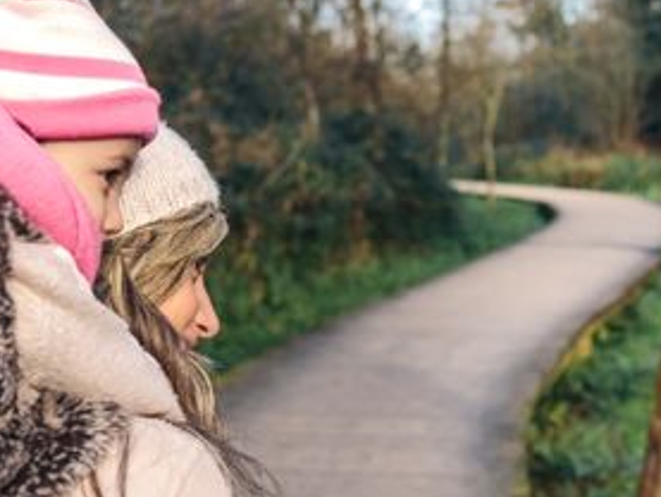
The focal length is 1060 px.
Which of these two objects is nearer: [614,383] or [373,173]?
[614,383]

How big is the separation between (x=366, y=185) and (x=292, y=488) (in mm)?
10115

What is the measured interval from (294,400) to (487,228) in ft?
44.2

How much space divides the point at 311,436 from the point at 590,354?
498cm

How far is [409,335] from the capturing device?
1063 centimetres

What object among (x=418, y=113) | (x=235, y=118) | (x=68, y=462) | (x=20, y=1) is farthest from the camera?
(x=418, y=113)

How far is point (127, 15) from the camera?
12.7 metres

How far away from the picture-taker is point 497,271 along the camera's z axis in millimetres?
15350

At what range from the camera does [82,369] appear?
1.22 meters

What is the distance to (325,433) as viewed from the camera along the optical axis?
717 cm

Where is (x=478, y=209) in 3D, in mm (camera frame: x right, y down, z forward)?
(3407, -904, 24298)

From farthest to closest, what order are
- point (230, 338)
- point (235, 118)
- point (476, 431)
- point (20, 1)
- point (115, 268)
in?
point (235, 118), point (230, 338), point (476, 431), point (115, 268), point (20, 1)

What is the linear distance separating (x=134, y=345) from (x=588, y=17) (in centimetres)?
4124

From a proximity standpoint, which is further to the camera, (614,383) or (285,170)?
(285,170)

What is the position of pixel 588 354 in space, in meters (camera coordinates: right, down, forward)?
(2.74, 1.13, 11.04)

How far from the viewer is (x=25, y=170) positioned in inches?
50.6

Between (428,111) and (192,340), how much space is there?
19.3 meters

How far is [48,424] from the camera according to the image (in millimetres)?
1223

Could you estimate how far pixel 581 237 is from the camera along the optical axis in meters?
19.6

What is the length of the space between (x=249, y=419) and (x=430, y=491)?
189cm

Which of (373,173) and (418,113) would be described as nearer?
(373,173)

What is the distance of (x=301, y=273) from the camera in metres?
14.1

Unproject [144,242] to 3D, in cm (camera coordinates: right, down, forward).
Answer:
(-31, -1, 188)
